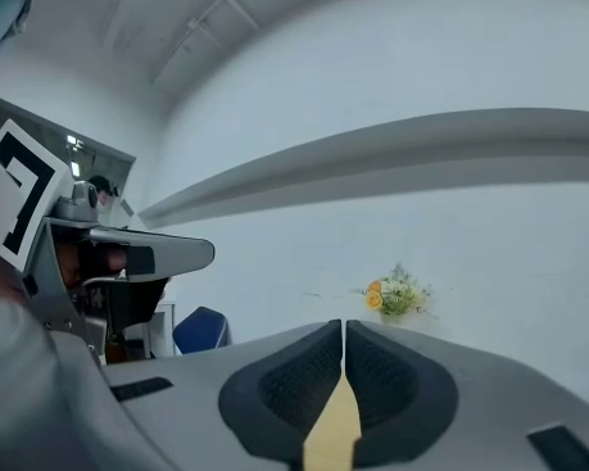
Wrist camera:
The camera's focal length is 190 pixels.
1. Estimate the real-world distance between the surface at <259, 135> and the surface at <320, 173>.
0.313 m.
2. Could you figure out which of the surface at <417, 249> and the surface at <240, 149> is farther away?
The surface at <240, 149>.
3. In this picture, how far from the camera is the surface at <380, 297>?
0.420 m.
